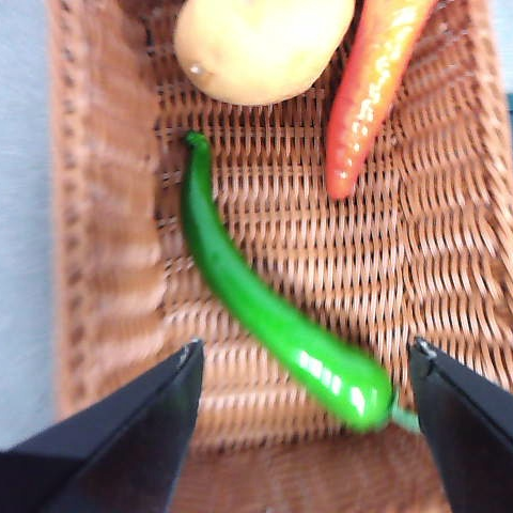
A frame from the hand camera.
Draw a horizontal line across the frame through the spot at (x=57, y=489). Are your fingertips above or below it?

above

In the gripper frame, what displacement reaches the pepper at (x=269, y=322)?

left by 0.017 m, down by 0.031 m and forward by 0.078 m

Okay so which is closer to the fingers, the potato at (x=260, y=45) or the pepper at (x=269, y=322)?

pepper

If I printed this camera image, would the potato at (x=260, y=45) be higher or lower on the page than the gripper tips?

higher

